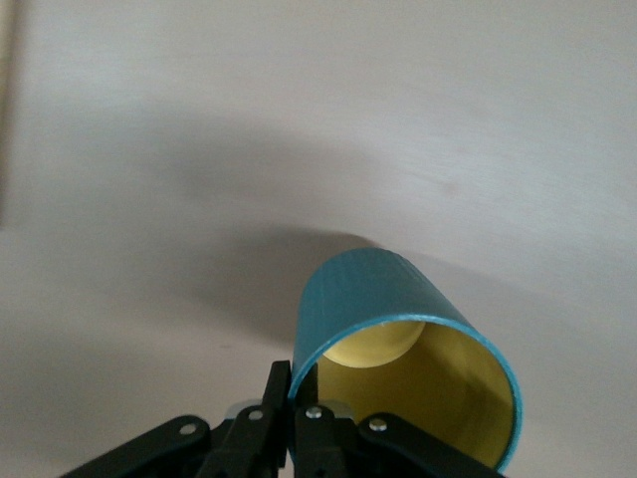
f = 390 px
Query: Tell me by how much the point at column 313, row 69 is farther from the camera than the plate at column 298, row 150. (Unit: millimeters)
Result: not in view
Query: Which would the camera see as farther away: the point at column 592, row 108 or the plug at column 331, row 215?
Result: not in frame
Query: Where in the image can you see the cup?
Result: column 383, row 295
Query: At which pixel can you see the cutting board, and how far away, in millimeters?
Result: not in frame
Query: Give the 3D distance separating the point at column 293, row 109 and the point at column 277, row 146. (Unit: millimeters)
Result: 25
